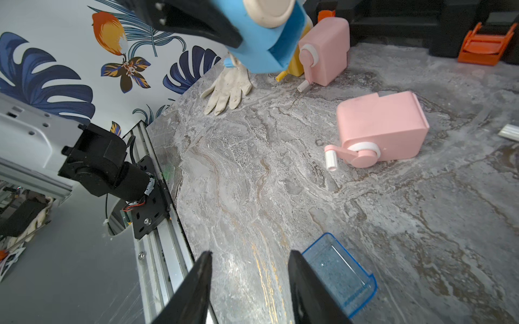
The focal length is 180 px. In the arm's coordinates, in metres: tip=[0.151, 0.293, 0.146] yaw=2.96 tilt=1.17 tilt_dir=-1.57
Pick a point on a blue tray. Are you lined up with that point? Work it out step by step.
Blue tray: pixel (352, 287)
Going straight down, the gripper lands at: (302, 287)
Error right in the image ≈ 0.049 m
Error up in the image ≈ 0.000 m
Image right, in the arm's axes = (cos(yaw), sin(yaw)) = (cos(2.96), sin(2.96)) = (-0.984, 0.181)
Image up, in the arm's axes = (-sin(yaw), cos(yaw)) = (-0.181, -0.984)
Move = error right × image right + error up × image up = 0.049 × (-0.984, 0.181) + 0.000 × (-0.181, -0.984) = (-0.048, 0.009) m
Target = tip + move = (0.151, 0.293) + (-0.048, 0.009) = (0.103, 0.302) m
Distance to move = √((-0.048)² + 0.009²) = 0.049 m
Lined up (within 0.02 m)? 0.049 ≥ 0.02, so no
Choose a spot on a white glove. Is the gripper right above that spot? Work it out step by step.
White glove: pixel (231, 82)
Going straight down, the gripper lands at: (302, 287)
Error right in the image ≈ -0.113 m
Error up in the image ≈ 0.416 m
Image right, in the arm's axes = (cos(yaw), sin(yaw)) = (cos(2.96), sin(2.96)) = (-0.984, 0.181)
Image up, in the arm's axes = (-sin(yaw), cos(yaw)) = (-0.181, -0.984)
Move = error right × image right + error up × image up = -0.113 × (-0.984, 0.181) + 0.416 × (-0.181, -0.984) = (0.036, -0.430) m
Target = tip + move = (0.151, 0.293) + (0.036, -0.430) = (0.187, -0.137) m
Distance to move = √(0.036² + (-0.430)²) = 0.432 m
Lined up (within 0.02 m)? 0.432 ≥ 0.02, so no
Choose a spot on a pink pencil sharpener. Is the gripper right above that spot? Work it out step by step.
Pink pencil sharpener: pixel (382, 125)
Going straight down, the gripper lands at: (302, 287)
Error right in the image ≈ 0.118 m
Error up in the image ≈ 0.129 m
Image right, in the arm's axes = (cos(yaw), sin(yaw)) = (cos(2.96), sin(2.96)) = (-0.984, 0.181)
Image up, in the arm's axes = (-sin(yaw), cos(yaw)) = (-0.181, -0.984)
Move = error right × image right + error up × image up = 0.118 × (-0.984, 0.181) + 0.129 × (-0.181, -0.984) = (-0.139, -0.106) m
Target = tip + move = (0.151, 0.293) + (-0.139, -0.106) = (0.012, 0.187) m
Distance to move = √((-0.139)² + (-0.106)²) = 0.175 m
Lined up (within 0.02 m)? 0.175 ≥ 0.02, so no
